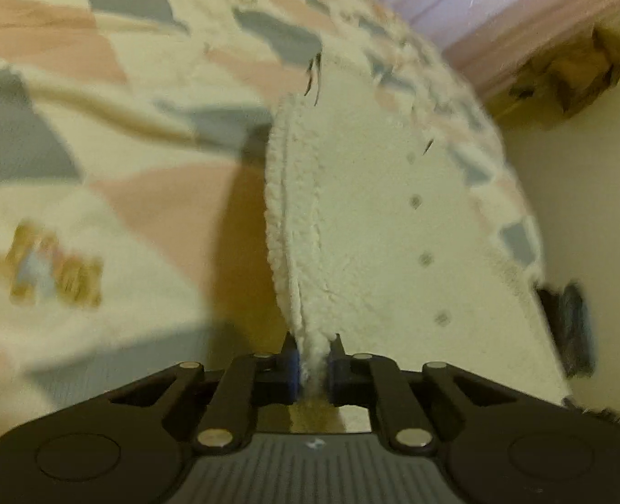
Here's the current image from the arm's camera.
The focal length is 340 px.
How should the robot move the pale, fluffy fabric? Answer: Keep a firm grip on its edge and lift it slowly so it doesn't slip or drag the bedding along.
If I'm looking through this camera, how far away is the quilt at <72, 159> in cm? Answer: 18.2 cm
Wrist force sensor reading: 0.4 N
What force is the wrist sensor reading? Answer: 0.4 N
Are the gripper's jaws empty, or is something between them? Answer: The edge of a pale, fluffy piece of fabric is between the jaws.
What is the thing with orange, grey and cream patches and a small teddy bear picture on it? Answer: It looks like a patterned bed cover or quilt.
